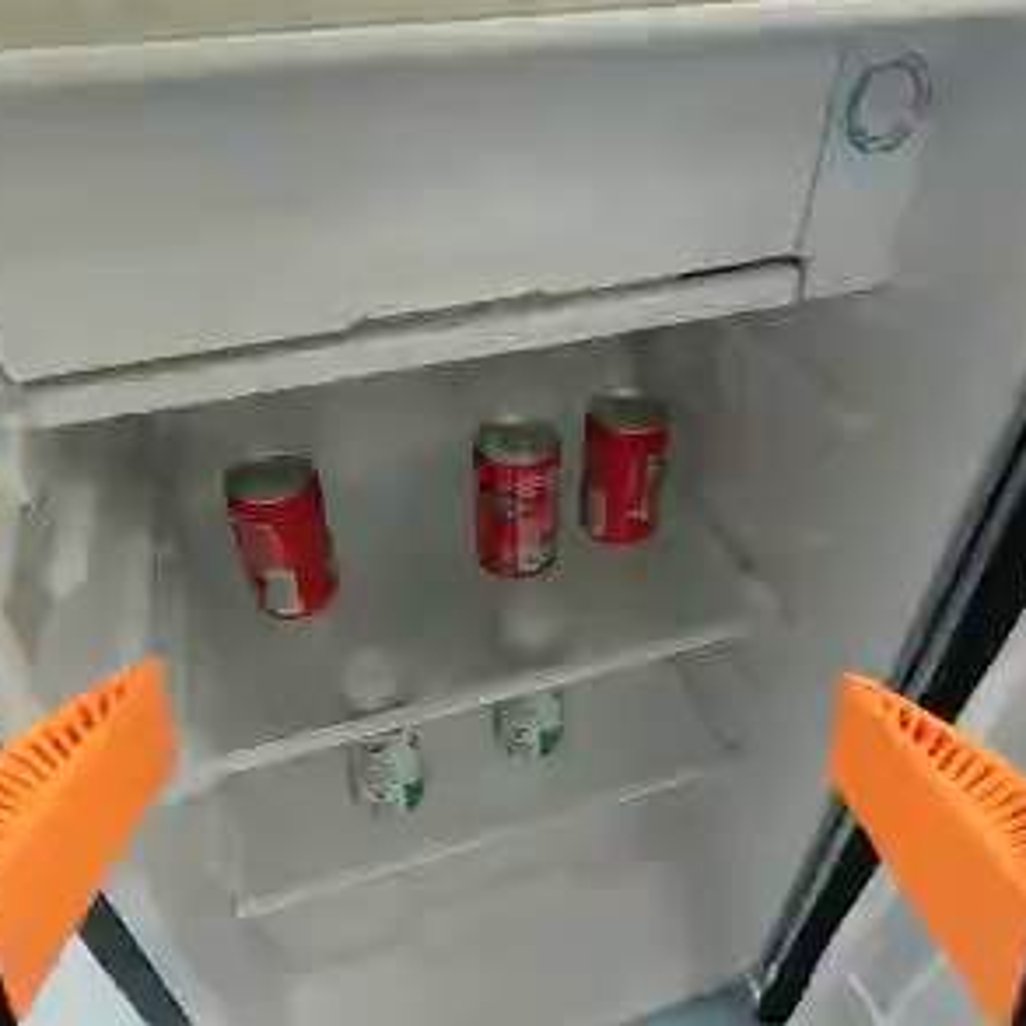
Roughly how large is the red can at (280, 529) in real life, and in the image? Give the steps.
True size ~ 10.6 cm
Edges: (266, 458), (298, 616)
Size in pixels = sqrt((298 - 266)**2 + (616 - 458)**2) = 161 px
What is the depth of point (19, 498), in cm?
31.8
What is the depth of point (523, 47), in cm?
20.9
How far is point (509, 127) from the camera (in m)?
0.302
